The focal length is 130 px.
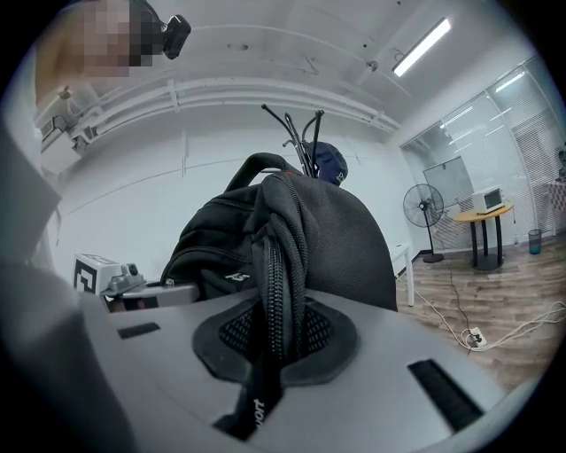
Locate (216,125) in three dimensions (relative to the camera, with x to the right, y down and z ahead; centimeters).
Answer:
(-85.2, -129.6, 137.0)

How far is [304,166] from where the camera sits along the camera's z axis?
1.604 ft

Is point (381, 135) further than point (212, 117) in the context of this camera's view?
Yes

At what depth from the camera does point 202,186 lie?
1.248 meters

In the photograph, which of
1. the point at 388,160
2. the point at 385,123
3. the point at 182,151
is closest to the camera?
the point at 182,151

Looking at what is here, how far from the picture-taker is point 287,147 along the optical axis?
1.658 meters

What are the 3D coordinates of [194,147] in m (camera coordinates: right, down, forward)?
(-1.041, -0.926, 1.268)

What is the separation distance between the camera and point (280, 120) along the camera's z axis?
0.465 m

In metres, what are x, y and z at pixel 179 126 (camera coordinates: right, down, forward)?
(-1.316, -1.270, 1.200)

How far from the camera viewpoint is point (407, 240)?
2.136 metres

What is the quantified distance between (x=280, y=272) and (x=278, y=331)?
4.0 cm

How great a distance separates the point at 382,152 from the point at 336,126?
1.272m

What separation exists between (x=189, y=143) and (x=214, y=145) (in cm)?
32.6

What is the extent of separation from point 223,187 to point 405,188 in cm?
355.9

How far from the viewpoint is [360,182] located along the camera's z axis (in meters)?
1.920

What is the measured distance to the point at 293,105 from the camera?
54.25 inches

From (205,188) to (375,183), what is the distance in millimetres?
2582

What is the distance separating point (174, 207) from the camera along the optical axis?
44.43 inches

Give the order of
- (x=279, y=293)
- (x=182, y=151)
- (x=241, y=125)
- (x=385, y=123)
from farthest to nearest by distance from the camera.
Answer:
(x=385, y=123) > (x=241, y=125) > (x=182, y=151) > (x=279, y=293)

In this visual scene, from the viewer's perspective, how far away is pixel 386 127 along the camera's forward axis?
78.82 inches

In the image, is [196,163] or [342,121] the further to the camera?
[342,121]

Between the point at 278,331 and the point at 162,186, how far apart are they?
1.711m

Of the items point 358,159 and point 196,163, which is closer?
point 196,163
